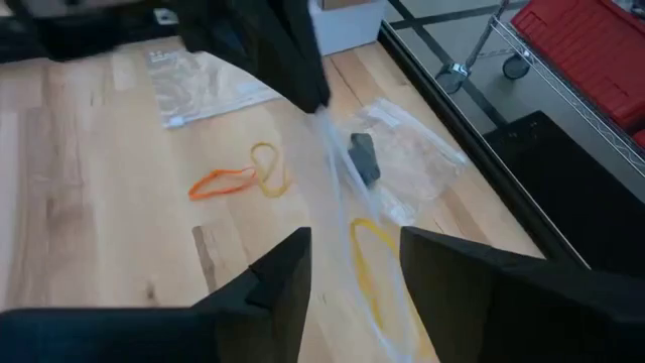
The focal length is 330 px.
> Would you say the spot at 282,280 or the bag near 368,251 is farther from the camera?
A. the spot at 282,280 B. the bag near 368,251
B.
> How far away from the viewer does the spot at 374,79 sit?
A. 32.9 cm B. 50.3 cm
B.
> In this picture, how far from the camera is the spot at 501,135?
A. 36.5 cm B. 67.6 cm C. 125.2 cm D. 231.8 cm
B.
> Work out which of the spot at 616,299 and the spot at 585,242 is closer to the camera.
A. the spot at 585,242 B. the spot at 616,299
B.
> Depth estimate for the spot at 437,175, please.
A. 192.9 cm B. 412.8 cm C. 90.1 cm D. 42.1 cm
D.
> Does the spot at 51,262 lie beyond 80 cm of the camera?
A. Yes B. No
B.
> How far is the bag near 368,251 from the spot at 374,79?
A. 27.8 cm B. 112.6 cm C. 56.0 cm D. 226.5 cm
A.
